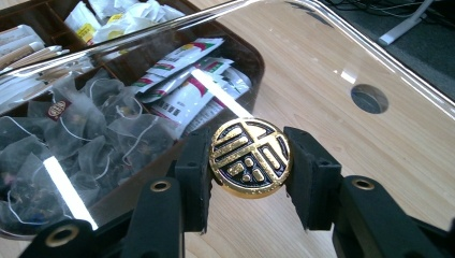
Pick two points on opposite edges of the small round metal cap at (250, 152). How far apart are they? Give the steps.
Real size ≈ 3.4 cm
Edges: (250, 118), (250, 198)
Size in pixels = 198 − 118 = 80 px
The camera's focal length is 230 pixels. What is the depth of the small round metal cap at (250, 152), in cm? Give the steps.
Depth = focal length × real size ÷ size in pixels = 230 × 3.4 ÷ 80 = 9.8 cm
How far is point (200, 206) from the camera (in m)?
0.074
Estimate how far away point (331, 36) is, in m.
0.370
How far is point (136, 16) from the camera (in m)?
0.276
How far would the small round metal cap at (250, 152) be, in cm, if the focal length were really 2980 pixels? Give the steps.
Depth = focal length × real size ÷ size in pixels = 2980 × 3.4 ÷ 80 = 126.7 cm
